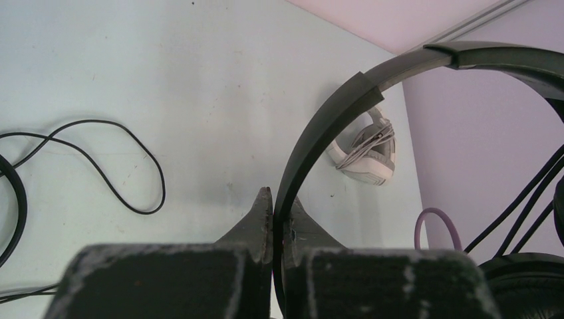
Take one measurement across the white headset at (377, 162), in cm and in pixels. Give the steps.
Actual size ~ 11.5 cm
Opposite edges: (356, 136), (390, 177)
Size in the image = sqrt((390 - 356)**2 + (177 - 136)**2) = 53 px
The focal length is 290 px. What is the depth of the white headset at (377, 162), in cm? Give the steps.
Depth = focal length * actual size / size in the image = 290 * 11.5 / 53 = 62.9 cm
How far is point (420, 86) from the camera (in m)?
0.899
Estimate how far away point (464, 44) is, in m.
0.084
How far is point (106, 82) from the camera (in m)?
0.398
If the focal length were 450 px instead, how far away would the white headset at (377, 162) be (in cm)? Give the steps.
Depth = focal length * actual size / size in the image = 450 * 11.5 / 53 = 97.6 cm
